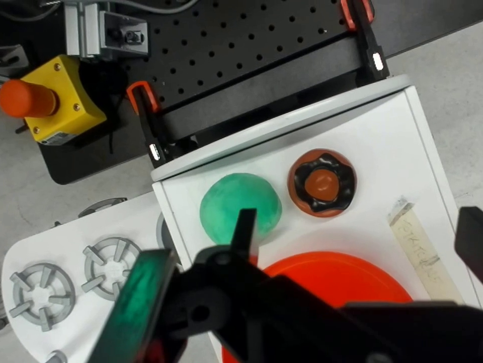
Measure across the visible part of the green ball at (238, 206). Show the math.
Actual size ≈ 6.6 cm
Endpoints: (199, 214), (279, 199)
Size in the image = √((279 − 199)² + (214 − 199)²) = 81 px
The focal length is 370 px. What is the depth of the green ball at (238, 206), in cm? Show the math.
Distance from the camera = focal length × actual size / size in the image = 370 × 6.6 / 81 = 30.1 cm
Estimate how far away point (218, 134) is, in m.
0.524
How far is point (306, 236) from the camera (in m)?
0.344
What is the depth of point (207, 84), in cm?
43.8
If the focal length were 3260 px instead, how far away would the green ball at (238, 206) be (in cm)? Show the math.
Distance from the camera = focal length × actual size / size in the image = 3260 × 6.6 / 81 = 265.6 cm
